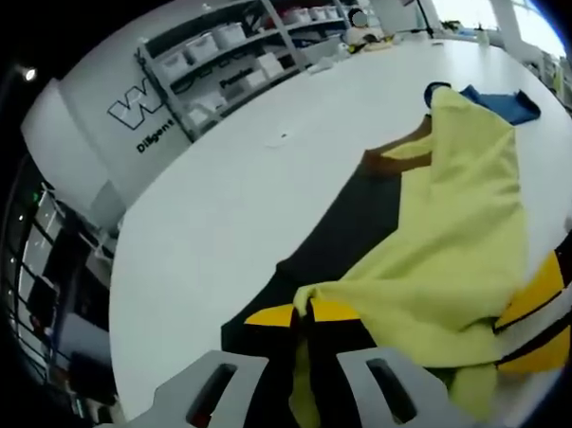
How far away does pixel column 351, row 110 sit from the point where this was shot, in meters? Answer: 0.299 m.
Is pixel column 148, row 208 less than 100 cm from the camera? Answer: Yes.
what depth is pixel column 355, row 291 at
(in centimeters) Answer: It's roughly 10.0 cm from the lens.
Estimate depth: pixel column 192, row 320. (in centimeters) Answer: The camera is 16.0 cm from pixel column 192, row 320.
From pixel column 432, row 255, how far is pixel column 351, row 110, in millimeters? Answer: Somewhere around 293 mm.
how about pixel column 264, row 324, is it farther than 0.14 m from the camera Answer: No.
